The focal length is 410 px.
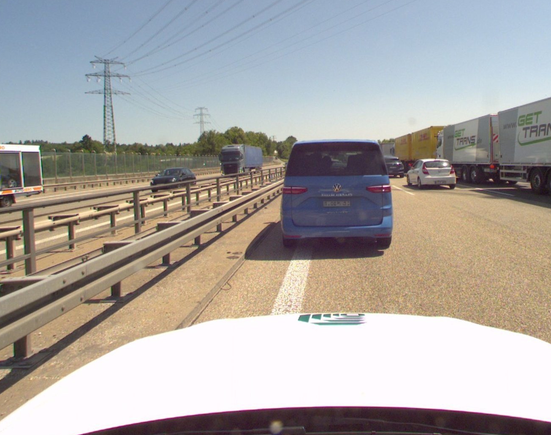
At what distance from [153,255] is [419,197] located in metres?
12.6

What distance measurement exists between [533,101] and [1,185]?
2365 centimetres

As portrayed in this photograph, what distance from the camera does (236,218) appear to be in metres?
9.97

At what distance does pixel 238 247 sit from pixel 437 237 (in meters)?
3.68

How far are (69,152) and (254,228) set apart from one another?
3603 centimetres

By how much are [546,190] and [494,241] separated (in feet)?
32.8

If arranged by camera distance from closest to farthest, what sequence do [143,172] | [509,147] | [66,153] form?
1. [509,147]
2. [66,153]
3. [143,172]

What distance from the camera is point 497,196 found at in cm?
1455

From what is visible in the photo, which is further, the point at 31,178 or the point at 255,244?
the point at 31,178

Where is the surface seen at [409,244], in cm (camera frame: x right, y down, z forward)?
(238, 46, 710)

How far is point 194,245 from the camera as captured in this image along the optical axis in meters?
7.25

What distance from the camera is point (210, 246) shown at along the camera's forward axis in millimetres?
7273

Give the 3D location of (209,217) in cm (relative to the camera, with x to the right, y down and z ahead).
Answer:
(-100, -2, 674)

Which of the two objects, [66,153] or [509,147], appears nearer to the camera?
[509,147]

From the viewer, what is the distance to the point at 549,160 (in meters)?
13.8

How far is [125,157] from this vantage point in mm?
49290

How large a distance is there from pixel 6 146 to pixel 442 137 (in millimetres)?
25540

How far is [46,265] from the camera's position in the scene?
21.6 ft

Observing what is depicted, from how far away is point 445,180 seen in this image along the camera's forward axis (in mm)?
18433

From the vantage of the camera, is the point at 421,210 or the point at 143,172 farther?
the point at 143,172

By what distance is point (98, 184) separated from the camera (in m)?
44.1

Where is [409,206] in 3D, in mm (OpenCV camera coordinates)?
(4267, -337, 12529)

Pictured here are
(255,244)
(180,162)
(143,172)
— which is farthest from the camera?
(180,162)
